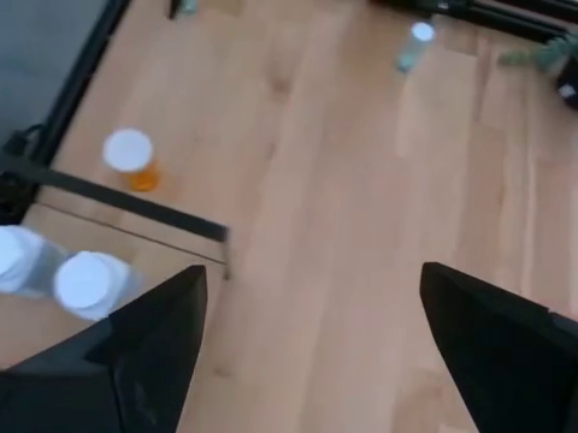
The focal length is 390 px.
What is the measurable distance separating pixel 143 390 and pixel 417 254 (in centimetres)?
42.4

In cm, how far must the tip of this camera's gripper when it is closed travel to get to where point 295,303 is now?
31.9

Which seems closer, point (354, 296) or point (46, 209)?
point (46, 209)

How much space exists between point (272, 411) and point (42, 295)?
0.790 feet

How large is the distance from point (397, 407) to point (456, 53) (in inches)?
18.37

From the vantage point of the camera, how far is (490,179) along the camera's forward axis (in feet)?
1.625

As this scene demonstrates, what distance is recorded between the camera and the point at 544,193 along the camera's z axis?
500 millimetres

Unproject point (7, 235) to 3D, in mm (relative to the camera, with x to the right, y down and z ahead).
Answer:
(-204, 14, 277)

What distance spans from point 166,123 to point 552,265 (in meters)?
0.490

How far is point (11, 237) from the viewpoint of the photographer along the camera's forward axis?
10.91 inches

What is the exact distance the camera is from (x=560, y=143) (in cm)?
52.5

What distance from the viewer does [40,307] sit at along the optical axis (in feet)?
1.124

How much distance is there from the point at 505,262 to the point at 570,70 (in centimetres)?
28.0

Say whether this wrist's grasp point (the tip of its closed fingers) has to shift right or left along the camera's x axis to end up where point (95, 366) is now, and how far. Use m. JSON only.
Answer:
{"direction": "left", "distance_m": 0.036}

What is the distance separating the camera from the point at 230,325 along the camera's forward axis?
1.326ft

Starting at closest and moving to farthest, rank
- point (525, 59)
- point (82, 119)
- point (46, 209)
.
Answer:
point (46, 209), point (82, 119), point (525, 59)

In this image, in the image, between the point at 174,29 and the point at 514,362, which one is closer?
the point at 514,362

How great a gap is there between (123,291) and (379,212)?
292 mm

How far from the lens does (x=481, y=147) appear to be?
0.508m

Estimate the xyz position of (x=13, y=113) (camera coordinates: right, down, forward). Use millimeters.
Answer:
(-925, -346, 1277)

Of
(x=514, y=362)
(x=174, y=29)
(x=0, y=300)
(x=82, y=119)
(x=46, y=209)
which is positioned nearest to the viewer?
(x=514, y=362)

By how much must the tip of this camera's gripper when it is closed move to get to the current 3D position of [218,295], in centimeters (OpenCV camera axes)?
(-8.2, 6.5, 30.2)

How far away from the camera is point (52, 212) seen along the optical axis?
0.368 m

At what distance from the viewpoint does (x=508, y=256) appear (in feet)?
1.535

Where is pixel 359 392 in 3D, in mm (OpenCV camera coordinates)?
(72, 181, 402)

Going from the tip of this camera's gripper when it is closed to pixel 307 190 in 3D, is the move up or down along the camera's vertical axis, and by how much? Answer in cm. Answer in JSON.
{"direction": "up", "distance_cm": 4.8}
